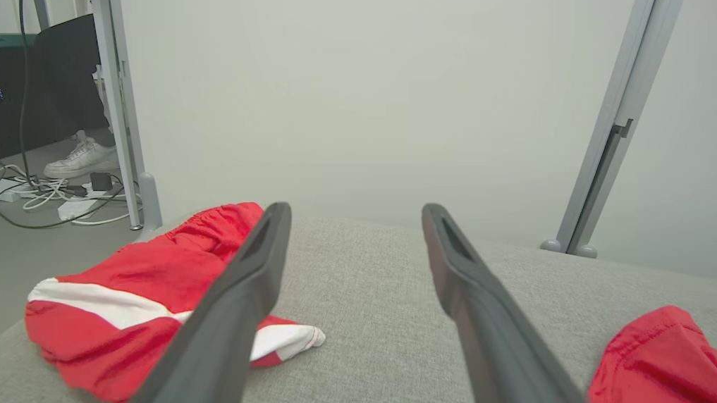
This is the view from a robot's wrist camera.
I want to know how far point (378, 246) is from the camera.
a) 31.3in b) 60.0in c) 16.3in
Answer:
c)
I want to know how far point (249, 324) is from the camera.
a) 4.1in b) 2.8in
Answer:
b)
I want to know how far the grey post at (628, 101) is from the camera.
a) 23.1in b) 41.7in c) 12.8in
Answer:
a)
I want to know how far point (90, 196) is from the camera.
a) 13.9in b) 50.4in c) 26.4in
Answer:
b)
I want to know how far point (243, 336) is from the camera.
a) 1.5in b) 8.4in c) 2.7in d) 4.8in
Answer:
c)
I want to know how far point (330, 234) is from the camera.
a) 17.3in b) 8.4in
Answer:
a)
